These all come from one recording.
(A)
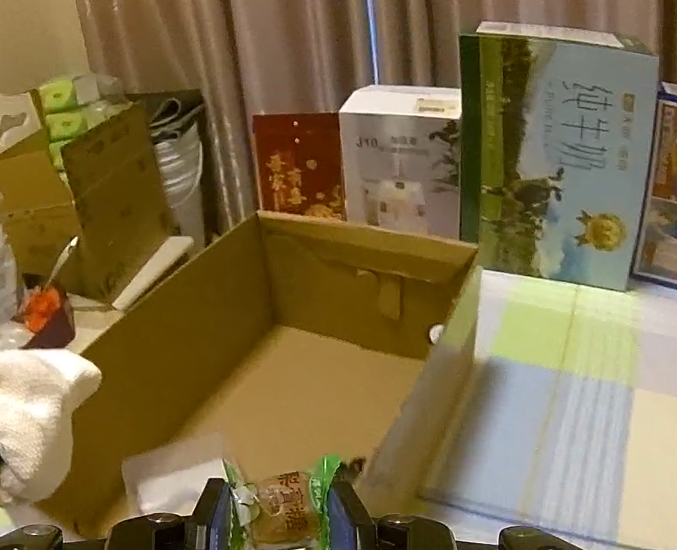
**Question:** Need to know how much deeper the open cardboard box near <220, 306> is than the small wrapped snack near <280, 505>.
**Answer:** The open cardboard box near <220, 306> is farther by 14.2 inches.

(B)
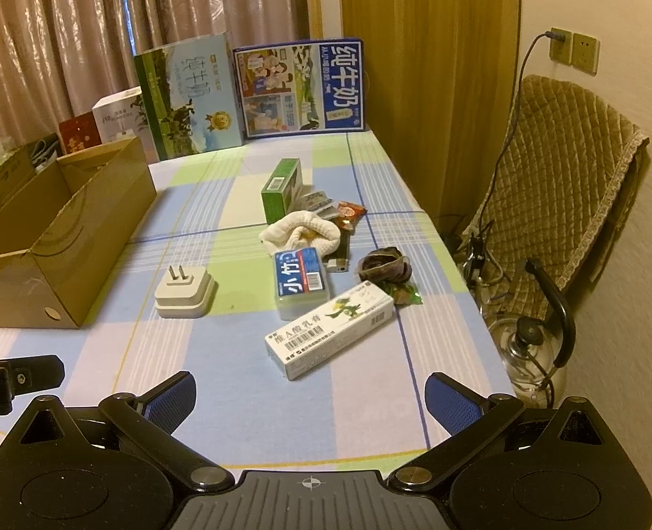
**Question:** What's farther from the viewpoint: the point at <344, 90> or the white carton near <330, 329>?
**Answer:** The point at <344, 90>.

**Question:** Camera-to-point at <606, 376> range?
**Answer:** It's roughly 23.4 inches from the lens.

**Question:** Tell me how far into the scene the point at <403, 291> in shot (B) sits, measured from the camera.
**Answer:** Somewhere near 14.5 inches.

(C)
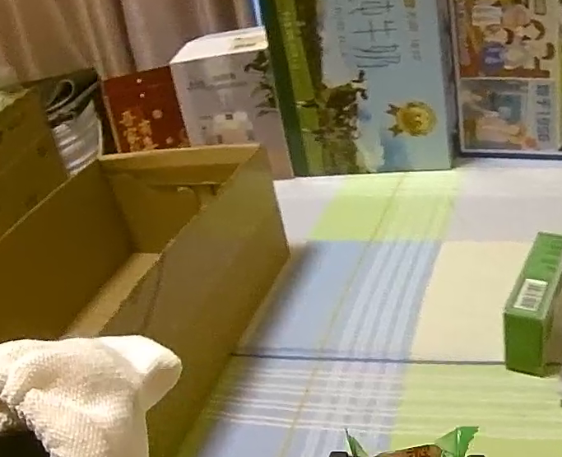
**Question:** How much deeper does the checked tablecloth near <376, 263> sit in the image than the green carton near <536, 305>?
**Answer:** by 7.5 inches

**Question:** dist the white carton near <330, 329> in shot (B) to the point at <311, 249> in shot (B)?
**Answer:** Around 4.8 inches, point to point.

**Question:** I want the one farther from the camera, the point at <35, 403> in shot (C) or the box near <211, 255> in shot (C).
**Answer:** Probably the box near <211, 255> in shot (C).

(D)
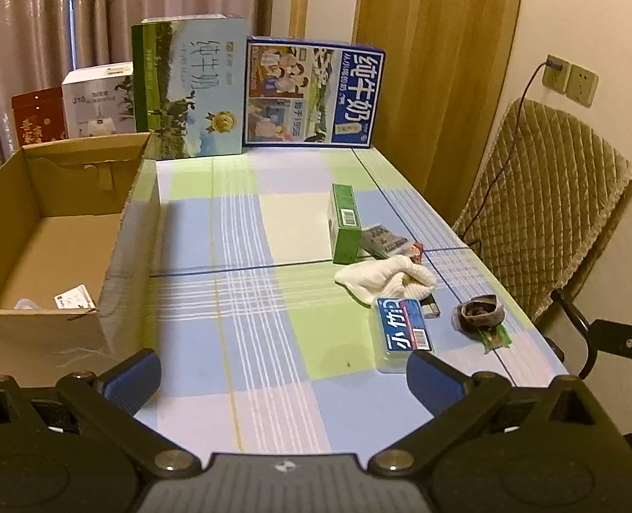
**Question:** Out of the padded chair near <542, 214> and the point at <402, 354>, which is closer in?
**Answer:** It's the point at <402, 354>.

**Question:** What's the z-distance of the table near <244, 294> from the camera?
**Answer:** That's 16.9 inches.

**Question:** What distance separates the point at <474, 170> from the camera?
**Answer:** 43.8 inches.

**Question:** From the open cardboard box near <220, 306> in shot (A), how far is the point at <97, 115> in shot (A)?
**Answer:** Around 42.5 inches.

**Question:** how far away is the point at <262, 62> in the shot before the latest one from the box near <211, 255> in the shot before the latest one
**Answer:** I get 12.7 inches.

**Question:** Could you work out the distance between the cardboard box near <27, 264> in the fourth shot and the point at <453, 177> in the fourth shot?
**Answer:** Approximately 43.8 inches.

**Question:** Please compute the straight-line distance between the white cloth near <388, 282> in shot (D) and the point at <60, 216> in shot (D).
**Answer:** It's about 19.5 inches.

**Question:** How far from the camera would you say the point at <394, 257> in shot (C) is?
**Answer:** Around 23.9 inches.

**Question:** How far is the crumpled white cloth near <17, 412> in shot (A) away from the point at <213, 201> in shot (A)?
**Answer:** The distance is about 67.0 inches.

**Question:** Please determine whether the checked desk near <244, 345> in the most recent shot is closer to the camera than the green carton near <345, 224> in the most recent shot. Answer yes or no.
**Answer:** Yes.

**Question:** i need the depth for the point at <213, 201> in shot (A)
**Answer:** That's 71.7 inches.

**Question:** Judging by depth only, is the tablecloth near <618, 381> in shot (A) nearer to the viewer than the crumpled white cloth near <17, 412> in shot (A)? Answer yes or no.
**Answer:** No.

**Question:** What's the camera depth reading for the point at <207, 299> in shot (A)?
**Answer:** The camera is 18.6 inches from the point at <207, 299> in shot (A).

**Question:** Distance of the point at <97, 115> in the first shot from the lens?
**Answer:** It's roughly 52.3 inches from the lens.

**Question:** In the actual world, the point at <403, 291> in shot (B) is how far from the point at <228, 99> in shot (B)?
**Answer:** Estimated: 22.9 inches.

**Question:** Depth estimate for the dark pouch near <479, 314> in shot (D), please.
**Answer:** Depth: 15.6 inches.

